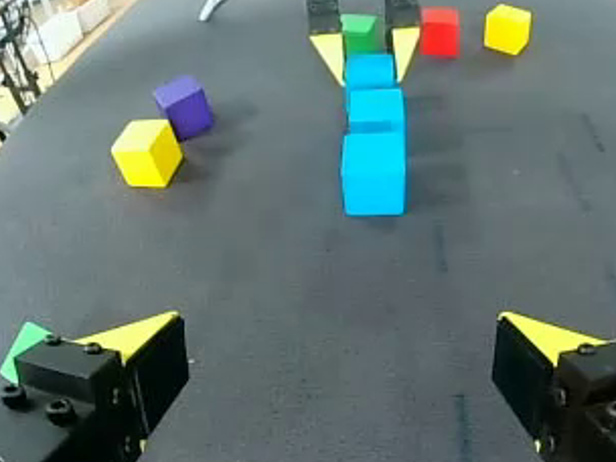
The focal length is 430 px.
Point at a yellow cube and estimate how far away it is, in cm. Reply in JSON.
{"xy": [146, 152], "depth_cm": 22.6}
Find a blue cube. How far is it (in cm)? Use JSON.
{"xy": [371, 155], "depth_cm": 20.6}
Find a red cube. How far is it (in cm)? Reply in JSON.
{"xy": [438, 37], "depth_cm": 32.5}
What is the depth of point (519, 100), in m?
0.284
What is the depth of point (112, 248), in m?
0.211
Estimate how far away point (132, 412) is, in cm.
6.7
